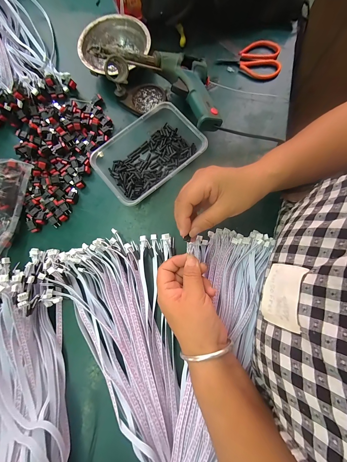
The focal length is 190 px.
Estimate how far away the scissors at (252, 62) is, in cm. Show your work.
Edges: (216, 62), (280, 62)
Real span across the line of sight ≈ 12.0 cm
Span in pixels = 280 - 216 = 64 px
Distance = focal length * real span / span in pixels = 190 * 12.0 / 64 = 35.6 cm
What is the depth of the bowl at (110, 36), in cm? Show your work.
Edges: (78, 57), (145, 25)
Real span across the line of sight ≈ 13.8 cm
Span in pixels = sqrt((145 - 78)^2 + (57 - 25)^2) = 74 px
Distance = focal length * real span / span in pixels = 190 * 13.8 / 74 = 35.4 cm
